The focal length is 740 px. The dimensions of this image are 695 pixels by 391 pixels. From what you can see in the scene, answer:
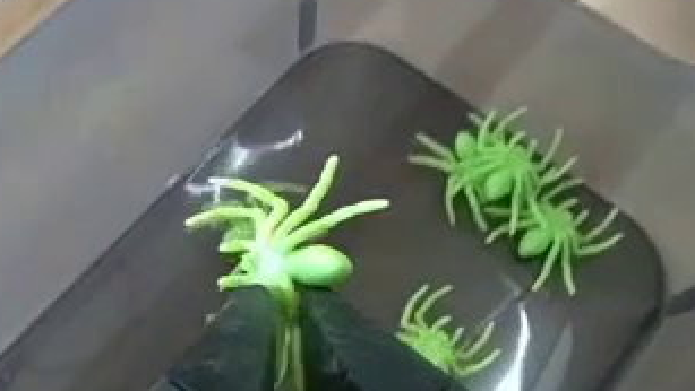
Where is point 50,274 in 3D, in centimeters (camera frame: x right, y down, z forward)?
(-8.0, 2.2, 18.9)

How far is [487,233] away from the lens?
0.20m

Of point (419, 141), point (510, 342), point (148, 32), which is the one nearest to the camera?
point (148, 32)

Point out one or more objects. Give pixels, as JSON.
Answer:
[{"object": "lime-green spider", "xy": [286, 238]}]

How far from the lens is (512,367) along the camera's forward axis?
190 mm

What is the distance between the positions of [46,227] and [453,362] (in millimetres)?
113

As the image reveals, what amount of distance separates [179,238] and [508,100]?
98 millimetres

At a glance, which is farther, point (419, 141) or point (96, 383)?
point (419, 141)

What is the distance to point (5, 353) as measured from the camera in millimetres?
181

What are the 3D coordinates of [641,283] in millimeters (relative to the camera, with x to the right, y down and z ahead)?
(75, 23, 205)

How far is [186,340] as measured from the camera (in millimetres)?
186

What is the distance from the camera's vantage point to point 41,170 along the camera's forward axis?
16.9 centimetres

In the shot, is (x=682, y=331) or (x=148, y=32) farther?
(x=682, y=331)

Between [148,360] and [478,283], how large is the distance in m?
0.09

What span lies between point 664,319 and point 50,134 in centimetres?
16.2

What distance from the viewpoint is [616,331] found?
0.653 feet

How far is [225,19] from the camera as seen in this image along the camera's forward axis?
7.75 inches

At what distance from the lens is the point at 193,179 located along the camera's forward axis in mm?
204
